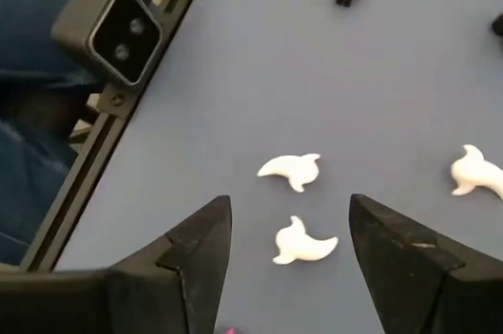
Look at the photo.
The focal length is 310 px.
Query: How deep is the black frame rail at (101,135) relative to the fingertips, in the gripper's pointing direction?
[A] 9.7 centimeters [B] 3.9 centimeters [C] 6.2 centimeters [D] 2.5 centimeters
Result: A
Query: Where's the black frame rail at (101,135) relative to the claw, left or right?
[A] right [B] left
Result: B
